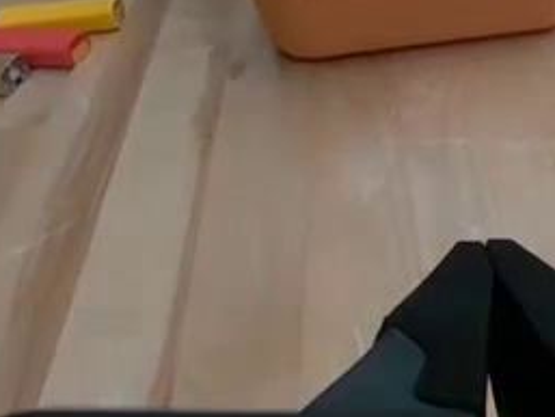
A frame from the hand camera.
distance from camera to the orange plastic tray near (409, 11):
0.353 m
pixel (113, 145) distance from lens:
0.372 m
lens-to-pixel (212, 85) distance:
0.393 m
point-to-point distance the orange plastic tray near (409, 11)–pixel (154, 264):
0.177 m
